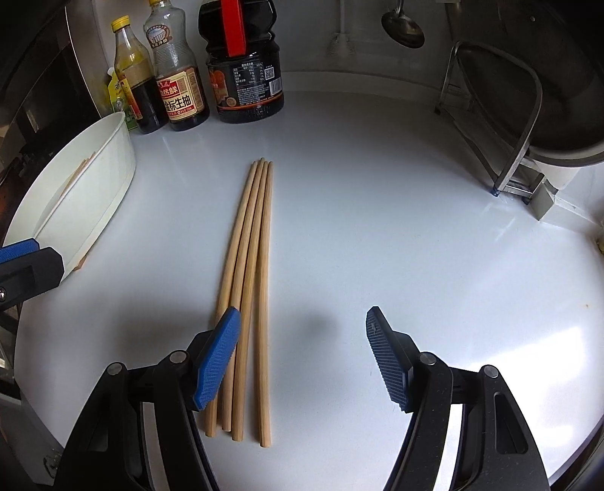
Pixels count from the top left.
Q1. Which one is less deep in the scene, the point at (197, 366) or the point at (273, 278)?
A1. The point at (197, 366)

Q2. Which is closest to the camera between the point at (305, 70) and the point at (208, 446)?
A2. The point at (208, 446)

Q3. For my depth test, please say which of the point at (248, 345) and the point at (434, 388) is the farther object.
A3. The point at (248, 345)

Q4. Based on this photo, what's the distance between the point at (273, 278) and the point at (305, 70) (cm)?
A4. 36.7 centimeters

Q5. How far back from the lens is the point at (429, 230) (cm)?
A5. 17.6 centimeters

